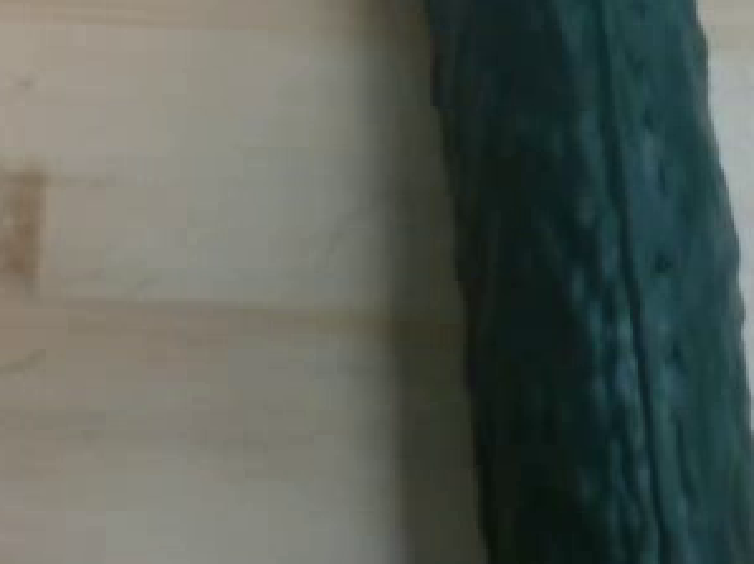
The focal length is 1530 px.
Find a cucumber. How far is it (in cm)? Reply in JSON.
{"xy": [621, 504], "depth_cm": 18.9}
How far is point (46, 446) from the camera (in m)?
0.231
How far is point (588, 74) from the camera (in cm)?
20.3
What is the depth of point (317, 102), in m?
0.247
